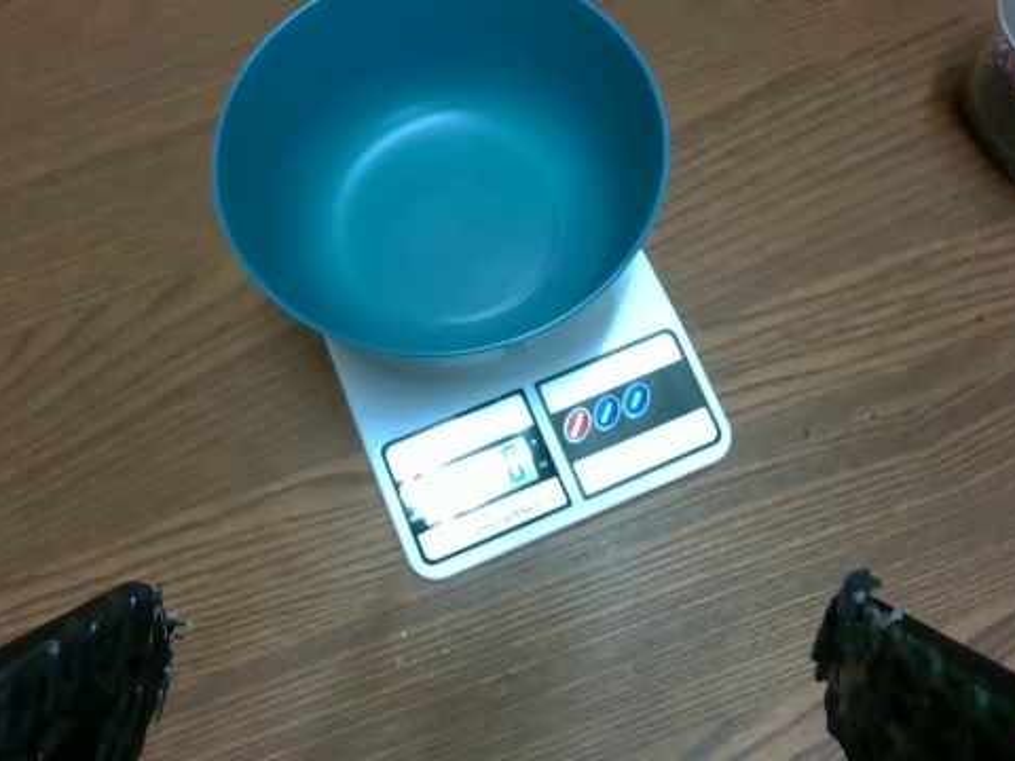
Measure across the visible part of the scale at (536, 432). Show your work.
Actual size ≈ 14.9 cm
Edge pixels: (373, 465), (690, 346)
Size in the image = √((690 − 373)² + (465 − 346)²) = 339 px
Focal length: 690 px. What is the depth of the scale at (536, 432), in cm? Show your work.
Distance from the camera = focal length × actual size / size in the image = 690 × 14.9 / 339 = 30.3 cm
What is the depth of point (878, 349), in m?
0.327
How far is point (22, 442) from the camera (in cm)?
32.6
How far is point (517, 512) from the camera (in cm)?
29.4
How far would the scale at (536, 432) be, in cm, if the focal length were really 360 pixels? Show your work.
Distance from the camera = focal length × actual size / size in the image = 360 × 14.9 / 339 = 15.8 cm
